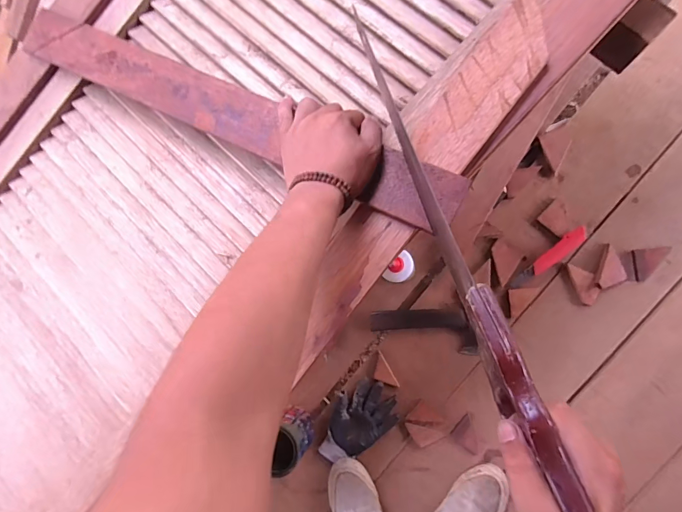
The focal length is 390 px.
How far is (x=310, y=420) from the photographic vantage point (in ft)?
3.056

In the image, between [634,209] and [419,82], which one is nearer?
[419,82]

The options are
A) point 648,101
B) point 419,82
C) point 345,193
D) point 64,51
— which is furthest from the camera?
point 648,101

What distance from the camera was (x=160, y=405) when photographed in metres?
0.209

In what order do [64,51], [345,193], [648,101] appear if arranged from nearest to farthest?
[345,193] → [64,51] → [648,101]

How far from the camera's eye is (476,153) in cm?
40.2

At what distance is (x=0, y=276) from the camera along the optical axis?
1.814 feet

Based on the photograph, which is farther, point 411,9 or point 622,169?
point 622,169

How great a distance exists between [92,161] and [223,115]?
22.5 centimetres

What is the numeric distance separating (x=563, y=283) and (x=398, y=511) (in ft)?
2.073

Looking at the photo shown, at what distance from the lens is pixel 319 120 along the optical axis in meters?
0.386

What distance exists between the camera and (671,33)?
2.539 feet

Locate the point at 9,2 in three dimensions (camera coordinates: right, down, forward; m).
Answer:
(-1.406, -1.075, 1.609)

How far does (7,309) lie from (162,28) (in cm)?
45.3

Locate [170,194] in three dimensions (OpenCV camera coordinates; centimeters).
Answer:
(-22.5, -8.1, 50.6)

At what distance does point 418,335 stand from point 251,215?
57.5cm

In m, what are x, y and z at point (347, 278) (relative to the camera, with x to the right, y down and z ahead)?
(0.006, 0.024, 0.420)

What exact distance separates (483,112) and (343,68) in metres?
0.176

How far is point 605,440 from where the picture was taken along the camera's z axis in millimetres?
825

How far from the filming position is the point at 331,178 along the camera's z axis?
1.201 ft

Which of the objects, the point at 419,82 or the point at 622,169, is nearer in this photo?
the point at 419,82

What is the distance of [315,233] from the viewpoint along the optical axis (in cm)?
32.7

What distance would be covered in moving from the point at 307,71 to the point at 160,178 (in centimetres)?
23.7
